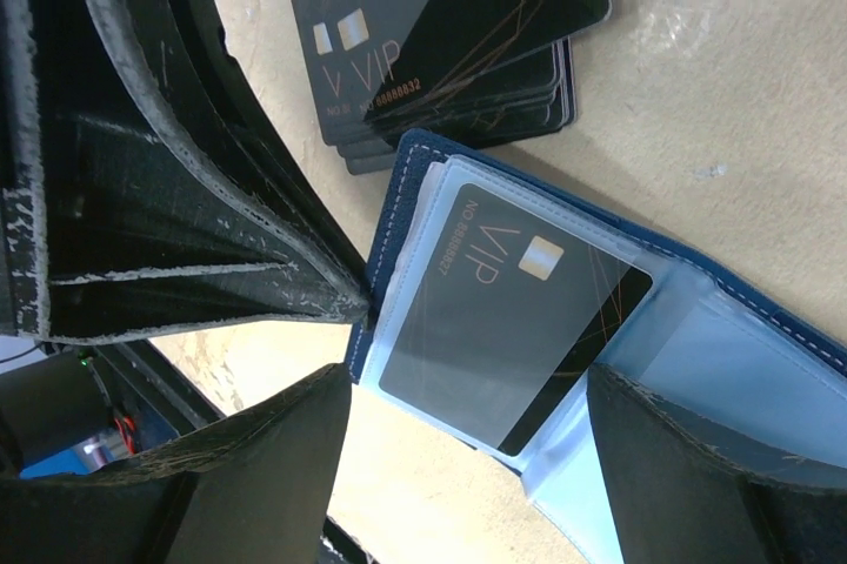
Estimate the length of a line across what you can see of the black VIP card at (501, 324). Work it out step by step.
True size ≈ 5.2 cm
Opposite edges: (421, 283), (585, 368)
Size in pixels = √((585 - 421)² + (368 - 283)²) = 185 px
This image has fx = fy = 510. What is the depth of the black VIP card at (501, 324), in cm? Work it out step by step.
Depth = focal length · true size / size in pixels = 510 · 5.2 / 185 = 14.3 cm
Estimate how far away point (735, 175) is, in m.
0.119
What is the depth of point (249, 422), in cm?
9.3
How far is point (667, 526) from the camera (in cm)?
8.6
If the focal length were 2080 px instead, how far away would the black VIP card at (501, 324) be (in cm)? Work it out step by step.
Depth = focal length · true size / size in pixels = 2080 · 5.2 / 185 = 58.5 cm
